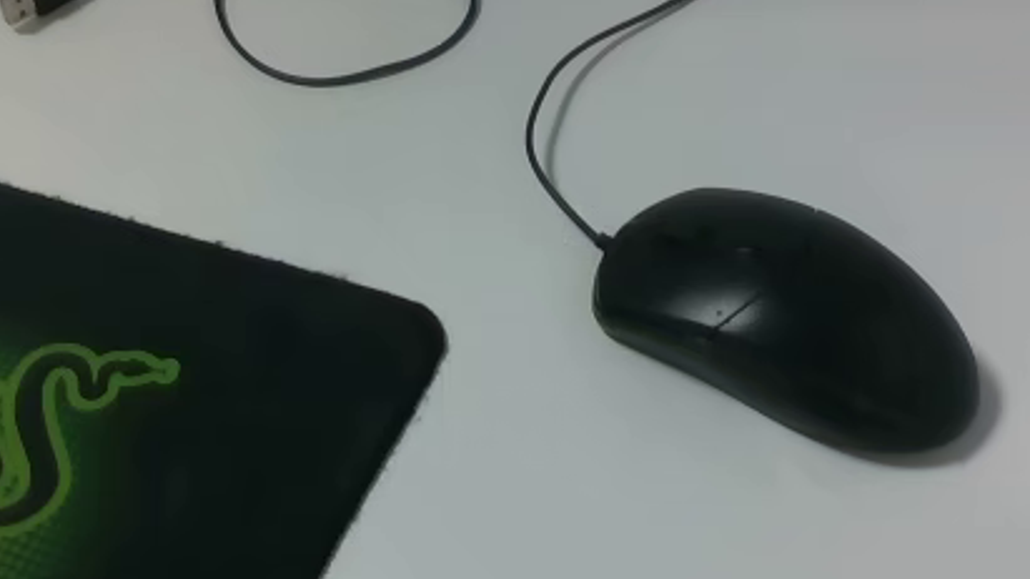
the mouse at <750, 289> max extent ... 11cm
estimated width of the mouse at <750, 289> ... 6cm
